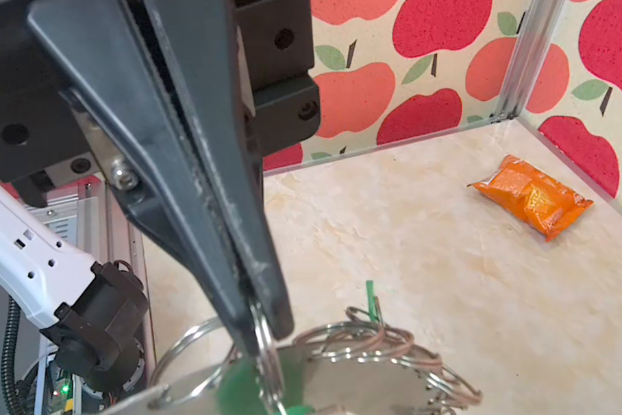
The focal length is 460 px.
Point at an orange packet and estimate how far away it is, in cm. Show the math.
Pixel: (520, 188)
Edges: (516, 216), (545, 175)
Size in pixels = √((545 − 516)² + (216 − 175)²) = 50 px
Real size ≈ 7.8 cm
Distance = focal length × real size / size in pixels = 460 × 7.8 / 50 = 71.8 cm
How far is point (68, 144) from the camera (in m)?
0.133
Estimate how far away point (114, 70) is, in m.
0.093
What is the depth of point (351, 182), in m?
0.754
